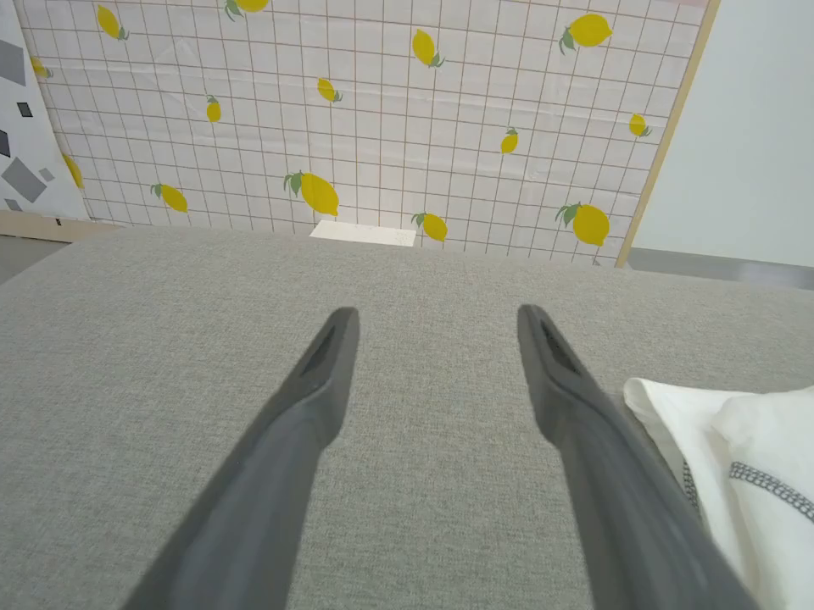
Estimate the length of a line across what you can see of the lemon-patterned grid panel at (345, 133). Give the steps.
True size ≈ 129.2 cm
Edges: (55, 133), (671, 133)
Apparent size = 671 - 55 = 616 px
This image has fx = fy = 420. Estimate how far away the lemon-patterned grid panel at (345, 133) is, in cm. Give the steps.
Distance = focal length * true size / apparent size = 420 * 129.2 / 616 = 88.1 cm
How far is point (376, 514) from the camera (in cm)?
18.7
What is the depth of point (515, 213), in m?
0.910
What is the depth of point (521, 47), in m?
0.736
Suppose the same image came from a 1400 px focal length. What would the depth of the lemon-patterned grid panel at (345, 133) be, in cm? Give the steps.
Distance = focal length * true size / apparent size = 1400 * 129.2 / 616 = 293.6 cm
